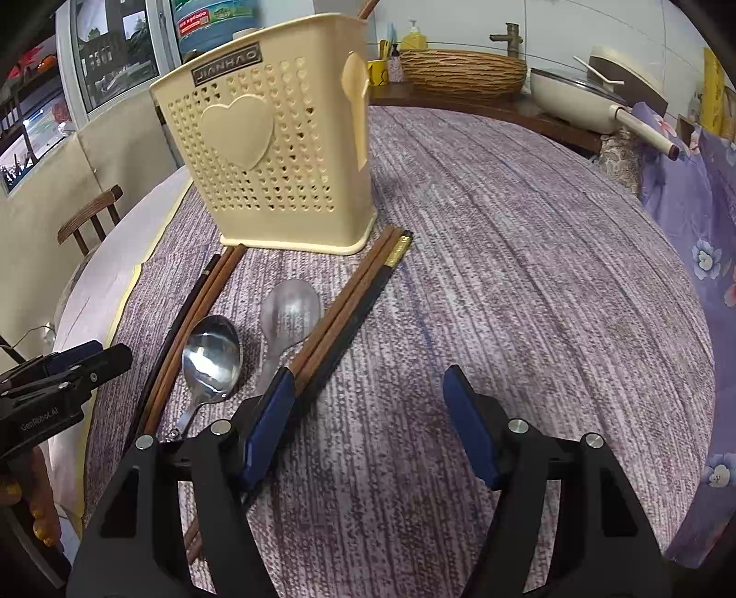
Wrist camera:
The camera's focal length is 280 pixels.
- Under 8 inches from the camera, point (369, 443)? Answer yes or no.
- yes
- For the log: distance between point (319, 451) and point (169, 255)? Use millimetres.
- It's about 227 millimetres.
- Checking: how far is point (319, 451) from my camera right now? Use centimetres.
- Depth: 11.3 centimetres.
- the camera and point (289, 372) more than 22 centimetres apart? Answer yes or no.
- no
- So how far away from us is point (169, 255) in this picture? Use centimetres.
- I'd say 22.0 centimetres.
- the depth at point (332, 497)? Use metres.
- About 0.099 metres from the camera.
